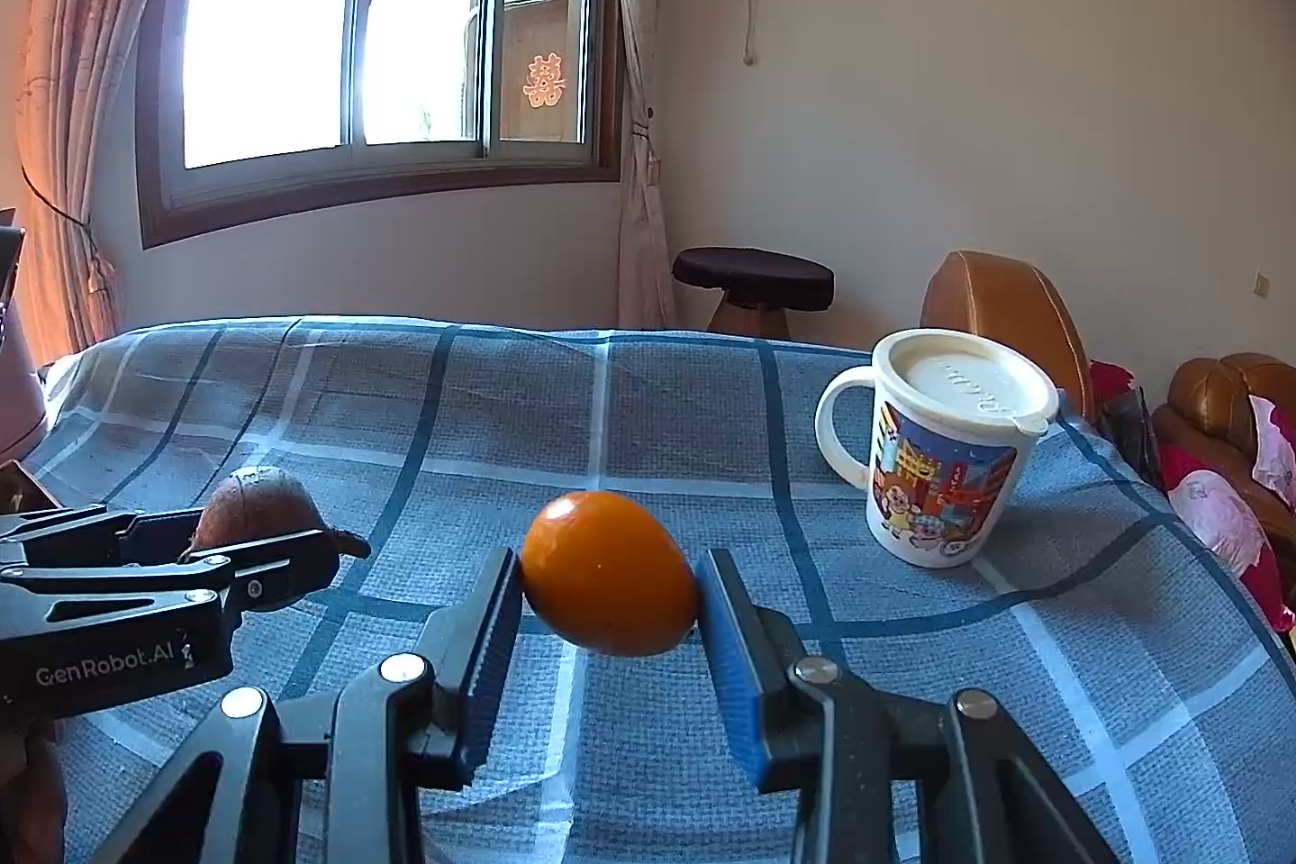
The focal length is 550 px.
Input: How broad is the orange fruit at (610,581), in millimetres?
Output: 41 millimetres
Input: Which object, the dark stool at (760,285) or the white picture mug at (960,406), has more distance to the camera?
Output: the dark stool
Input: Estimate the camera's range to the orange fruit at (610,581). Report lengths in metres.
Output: 0.107 metres
